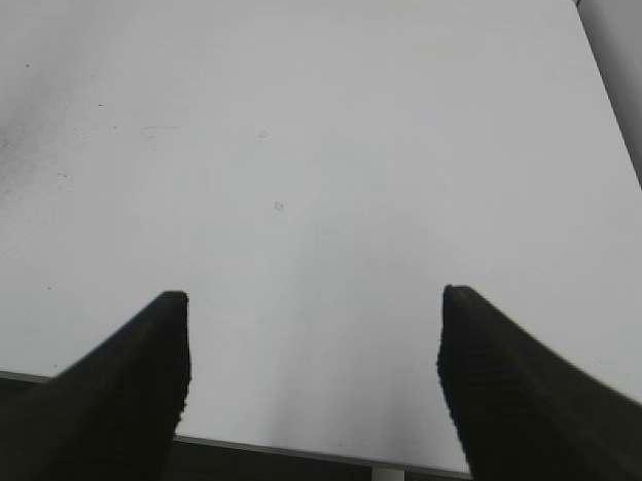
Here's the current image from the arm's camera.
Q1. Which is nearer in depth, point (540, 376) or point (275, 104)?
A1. Point (540, 376).

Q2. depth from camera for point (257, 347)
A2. Roughly 35 cm from the viewpoint.

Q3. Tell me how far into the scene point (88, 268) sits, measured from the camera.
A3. About 38 cm from the camera.

